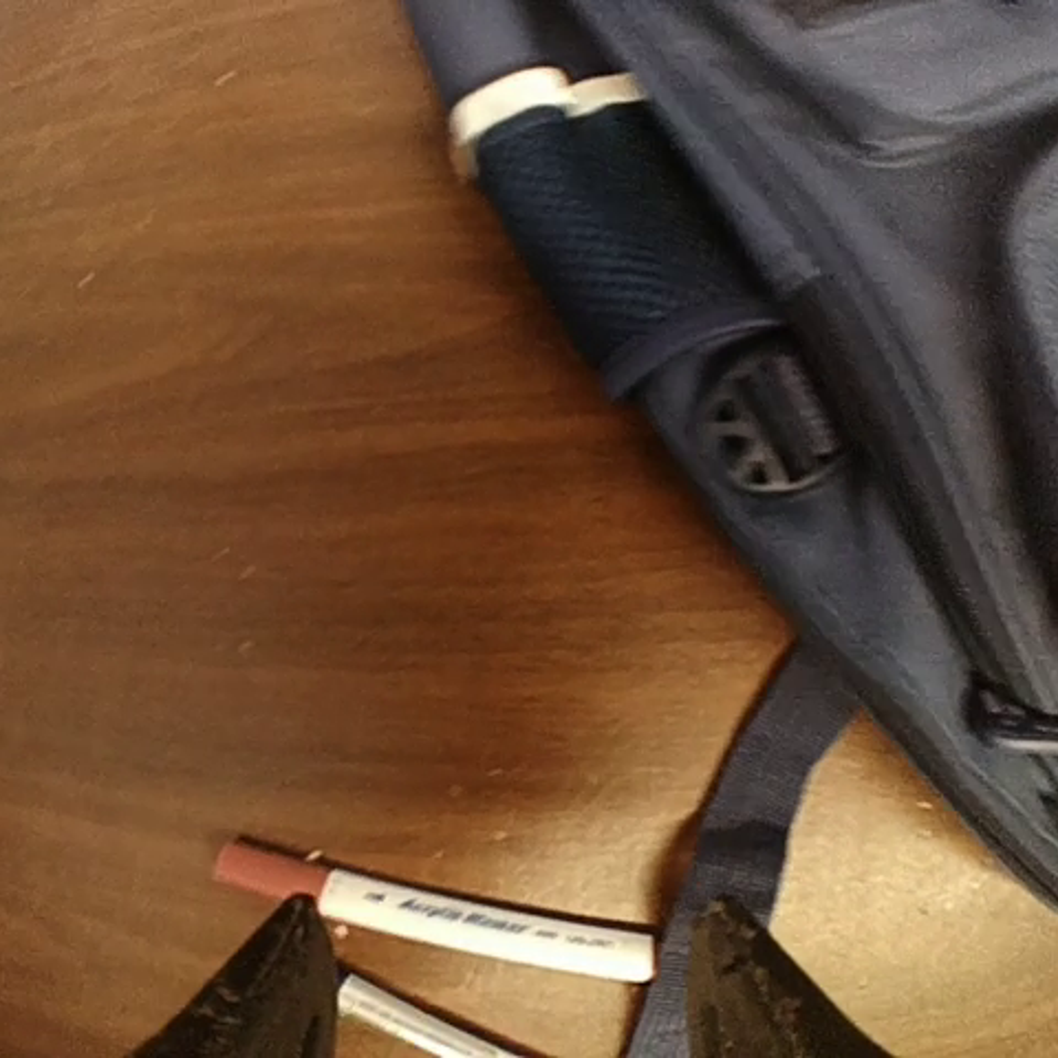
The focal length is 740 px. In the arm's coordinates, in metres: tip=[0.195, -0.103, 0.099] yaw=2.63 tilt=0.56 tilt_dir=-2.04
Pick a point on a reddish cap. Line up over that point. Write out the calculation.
Reddish cap: at (270, 867)
Spot straight below the gripper: (518, 805)
Gap right in the picture ≈ -0.068 m
Gap up in the picture ≈ -0.021 m
Picture right, in the arm's axes = (cos(yaw), sin(yaw)) = (cos(2.63), sin(2.63)) = (-0.872, 0.490)
Picture up, in the arm's axes = (-sin(yaw), cos(yaw)) = (-0.490, -0.872)
Move = gap right · picture right + gap up · picture up = -0.068 · (-0.872, 0.490) + (-0.021) · (-0.490, -0.872) = (0.070, -0.015) m
Goal = tip + move = (0.195, -0.103) + (0.070, -0.015) = (0.265, -0.118) m
Distance to move = √(0.070² + (-0.015)²) = 0.072 m
Lined up before moving (within 0.02 m)? 0.072 ≥ 0.02, so no
